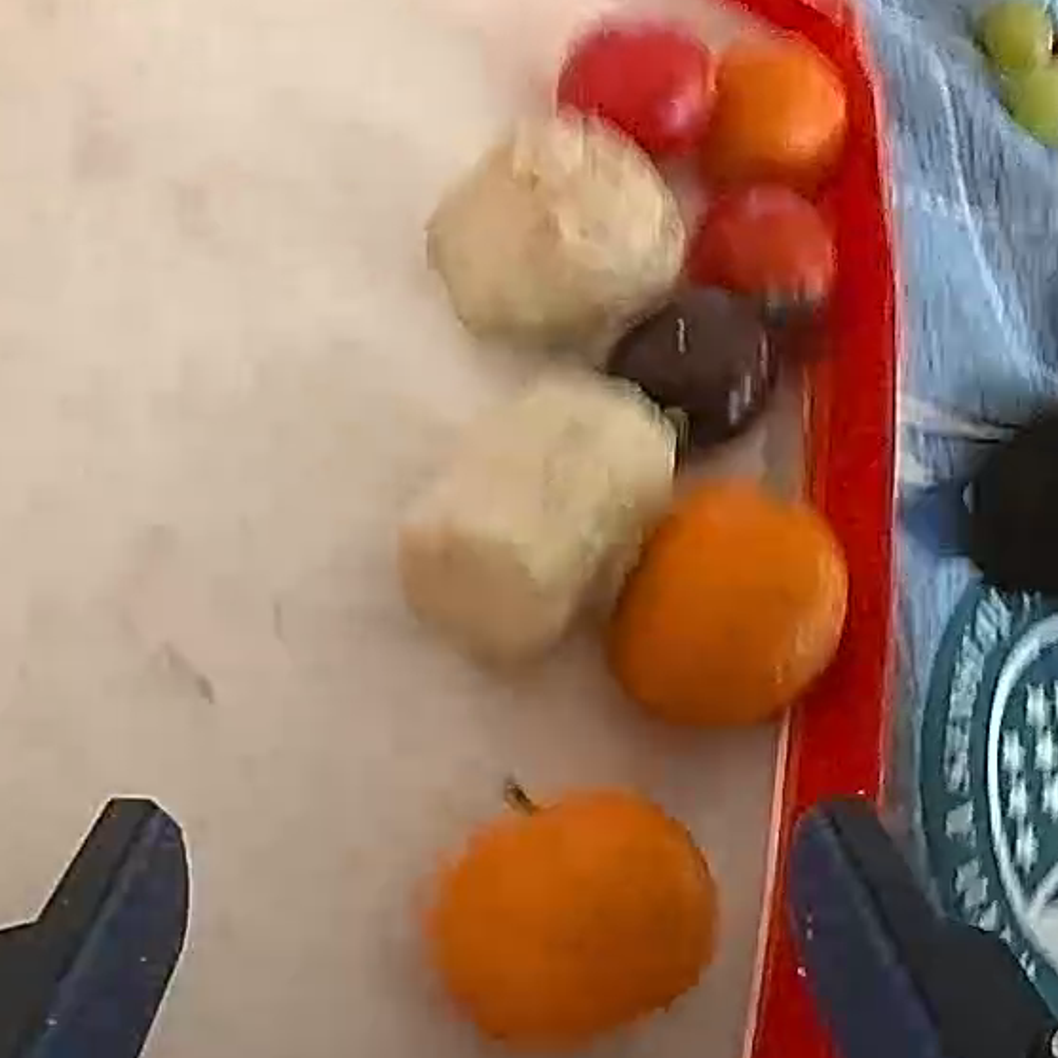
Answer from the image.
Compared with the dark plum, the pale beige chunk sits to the left in the photo.
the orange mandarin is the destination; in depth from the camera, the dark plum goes closer
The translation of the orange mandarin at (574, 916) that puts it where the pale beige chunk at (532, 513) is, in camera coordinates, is 0 inches left, 2 inches up and 1 inch forward.
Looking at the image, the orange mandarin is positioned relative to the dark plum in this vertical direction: down.
